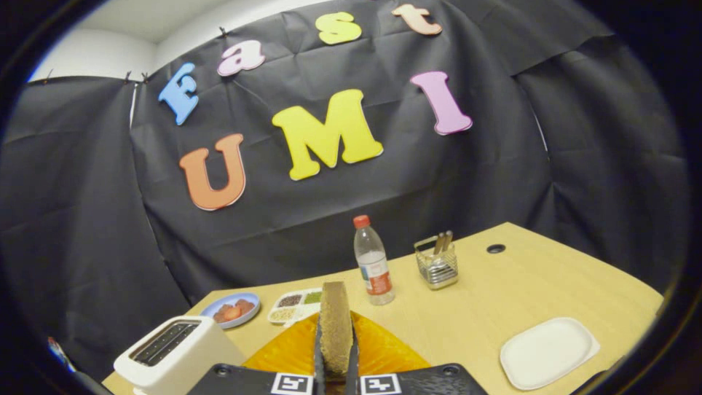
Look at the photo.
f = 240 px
the bread slice seen at (x=335, y=327) vs the wooden table seen at (x=491, y=298) closest: the bread slice
additional distance point (x=239, y=278) beyond point (x=411, y=304): 15.7 inches
point (x=532, y=270) z distance from camera: 15.0 inches
point (x=468, y=158) range from camera: 32.7 inches
spatial distance the bread slice seen at (x=335, y=327) to the wooden table seen at (x=491, y=298): 16.4 inches
depth of point (x=268, y=200): 33.5 inches
point (x=475, y=71) observed depth: 30.2 inches
